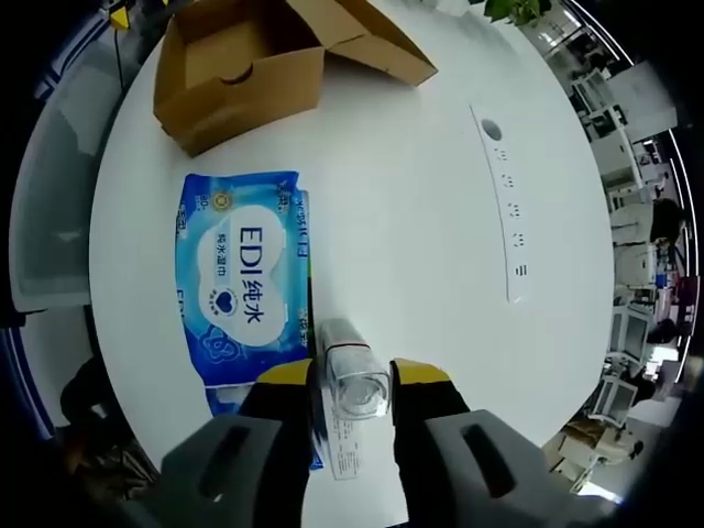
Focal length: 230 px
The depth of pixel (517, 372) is 25 centimeters.
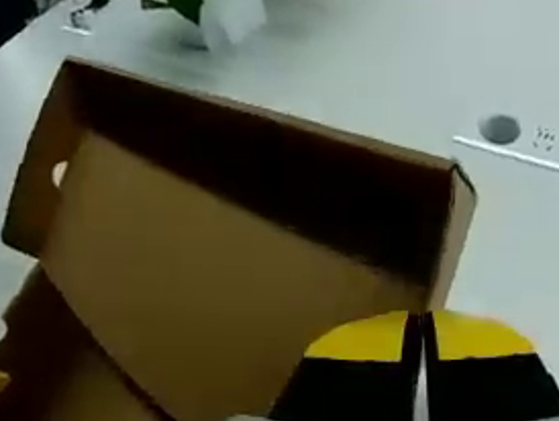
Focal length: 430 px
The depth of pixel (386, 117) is 42 centimeters.
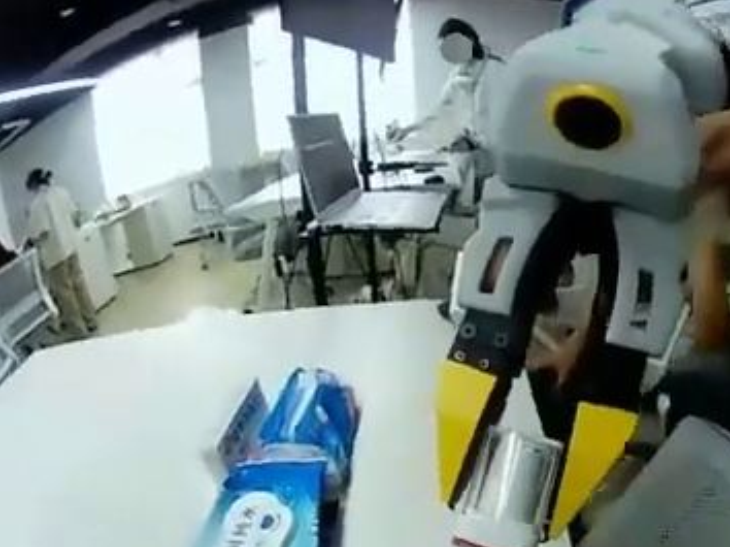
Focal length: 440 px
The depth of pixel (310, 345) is 66 centimeters.
